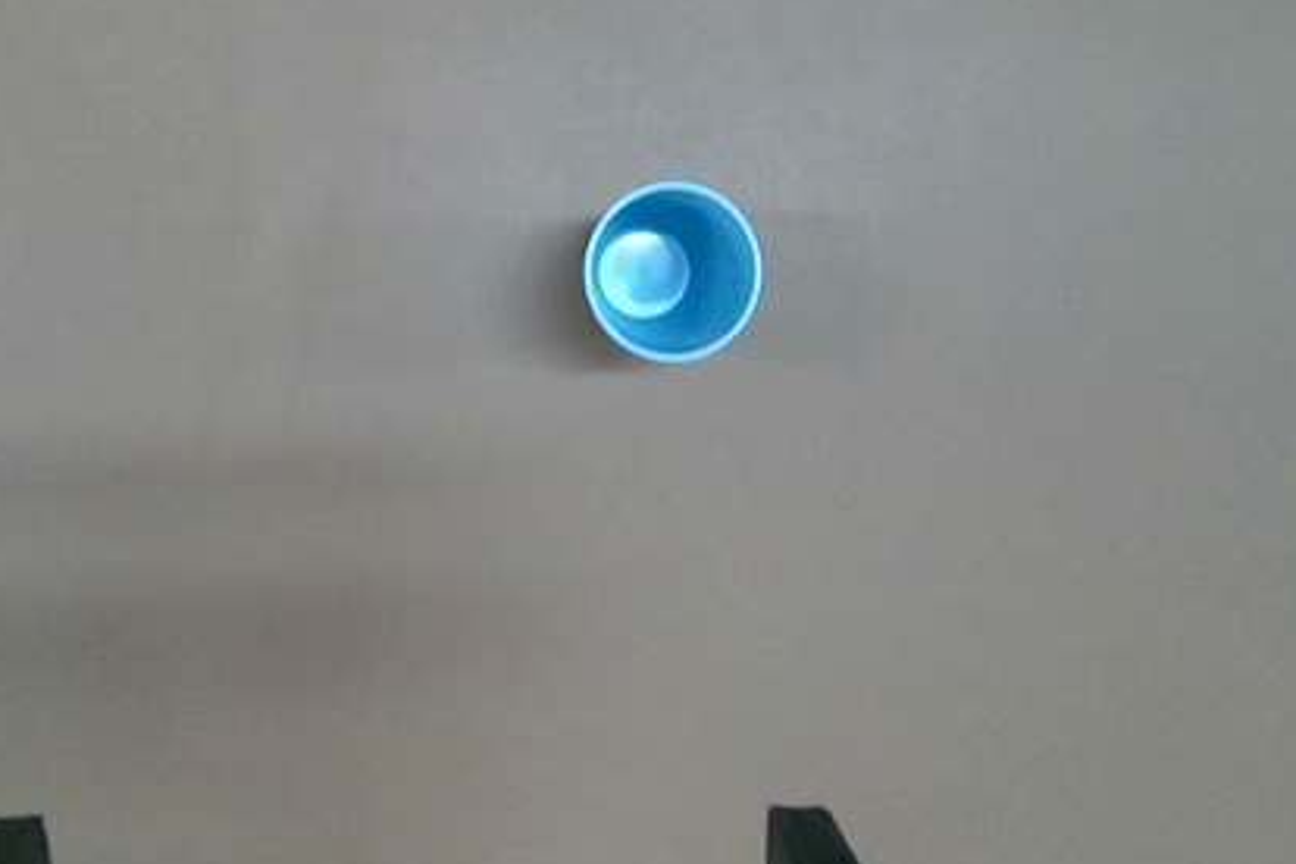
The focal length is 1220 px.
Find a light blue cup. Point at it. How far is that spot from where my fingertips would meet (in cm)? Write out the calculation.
Where the fingertips would meet: pixel (410, 831), depth ≈ 16.4 cm
Light blue cup: pixel (674, 258), depth ≈ 62.6 cm
Forward = object depth − fingertip depth = 62.6 − 16.4 = 46.2 cm
Right of the fingertips ≈ 10.6 cm
Down from the fingertips ≈ -12.8 cm
Total distance = √(forward² + right² + down²) = √(46.2² + 10.6² + (-12.8)²) = 49.1 cm
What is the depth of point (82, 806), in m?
0.663
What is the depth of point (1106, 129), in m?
0.624
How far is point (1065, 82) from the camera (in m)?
0.622
